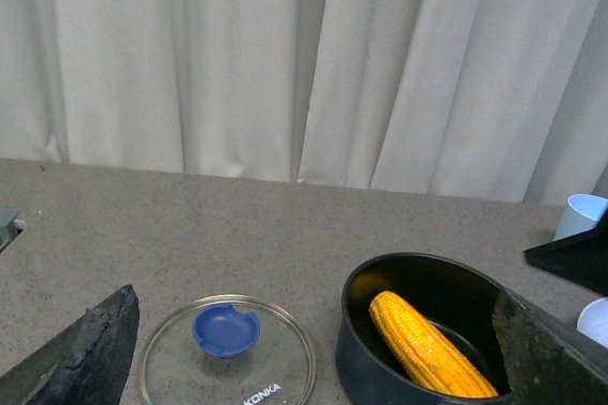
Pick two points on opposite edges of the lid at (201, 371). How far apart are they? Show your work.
True span ≈ 16.6 cm
Edges: (139, 371), (315, 371)
Span in pixels = 315 - 139 = 176 px
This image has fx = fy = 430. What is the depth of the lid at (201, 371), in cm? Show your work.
Distance from the camera = focal length * true span / span in pixels = 430 * 16.6 / 176 = 40.6 cm
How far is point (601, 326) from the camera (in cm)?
47.5
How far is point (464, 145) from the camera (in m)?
0.679
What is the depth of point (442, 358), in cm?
35.9
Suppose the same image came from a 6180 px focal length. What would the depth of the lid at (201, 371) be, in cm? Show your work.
Distance from the camera = focal length * true span / span in pixels = 6180 * 16.6 / 176 = 582.9 cm
